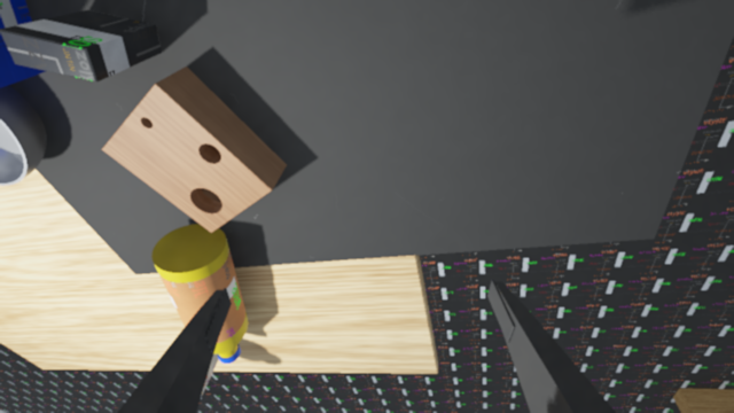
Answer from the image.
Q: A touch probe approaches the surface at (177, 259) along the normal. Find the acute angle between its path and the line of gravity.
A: 90 degrees
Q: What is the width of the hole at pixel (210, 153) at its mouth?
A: 18 mm
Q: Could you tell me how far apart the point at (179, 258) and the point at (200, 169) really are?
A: 112 mm
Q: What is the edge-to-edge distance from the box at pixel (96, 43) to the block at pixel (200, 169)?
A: 17 mm
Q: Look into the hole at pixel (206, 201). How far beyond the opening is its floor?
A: 18 mm
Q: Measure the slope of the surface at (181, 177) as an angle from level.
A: 0 degrees
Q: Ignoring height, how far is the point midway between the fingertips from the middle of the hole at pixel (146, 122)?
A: 180 mm
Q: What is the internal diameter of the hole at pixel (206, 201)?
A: 29 mm
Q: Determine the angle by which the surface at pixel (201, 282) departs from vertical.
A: 53 degrees
